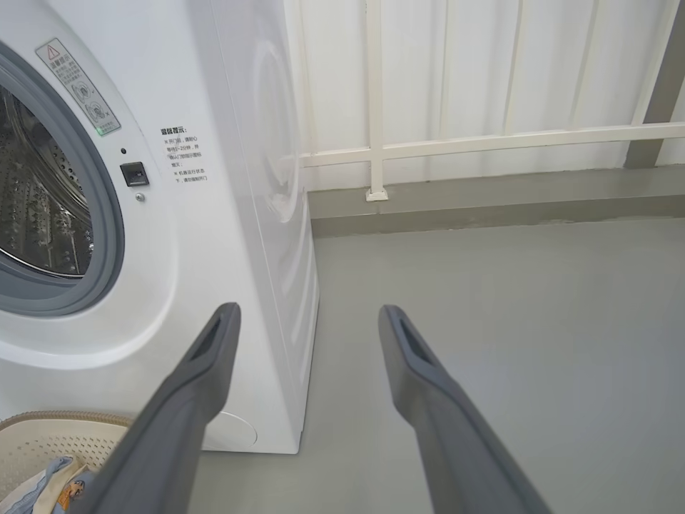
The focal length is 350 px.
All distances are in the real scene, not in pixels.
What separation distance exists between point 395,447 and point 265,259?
1.186 feet

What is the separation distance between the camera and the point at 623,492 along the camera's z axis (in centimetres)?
47.3

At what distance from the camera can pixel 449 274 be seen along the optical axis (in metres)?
0.913

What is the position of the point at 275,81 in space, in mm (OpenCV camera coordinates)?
(-91, -237, 467)

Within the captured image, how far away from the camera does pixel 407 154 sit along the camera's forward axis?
110.4cm

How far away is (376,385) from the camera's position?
64.0 cm

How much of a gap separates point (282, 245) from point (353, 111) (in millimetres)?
727

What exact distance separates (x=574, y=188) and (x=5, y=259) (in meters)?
1.356

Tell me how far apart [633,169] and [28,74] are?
4.950ft

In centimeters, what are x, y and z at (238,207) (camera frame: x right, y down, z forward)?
(-9.5, -4.5, 31.5)

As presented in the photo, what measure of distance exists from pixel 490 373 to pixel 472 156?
0.793 m

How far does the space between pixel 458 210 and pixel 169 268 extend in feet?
2.950

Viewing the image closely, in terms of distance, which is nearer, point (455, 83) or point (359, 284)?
point (359, 284)

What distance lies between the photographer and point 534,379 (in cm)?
63.4

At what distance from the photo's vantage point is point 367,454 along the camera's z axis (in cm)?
53.5

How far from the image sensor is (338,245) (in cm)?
108.2

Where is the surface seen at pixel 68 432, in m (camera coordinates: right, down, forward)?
(-0.401, 0.259, 0.465)

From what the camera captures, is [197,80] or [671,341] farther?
[671,341]

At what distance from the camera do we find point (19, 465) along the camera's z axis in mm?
452

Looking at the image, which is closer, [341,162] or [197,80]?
[197,80]

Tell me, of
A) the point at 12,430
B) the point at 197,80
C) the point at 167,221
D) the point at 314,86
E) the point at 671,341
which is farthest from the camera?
the point at 314,86

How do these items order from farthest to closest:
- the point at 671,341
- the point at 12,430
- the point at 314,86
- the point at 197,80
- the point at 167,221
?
1. the point at 314,86
2. the point at 671,341
3. the point at 12,430
4. the point at 167,221
5. the point at 197,80

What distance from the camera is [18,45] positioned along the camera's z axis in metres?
0.247
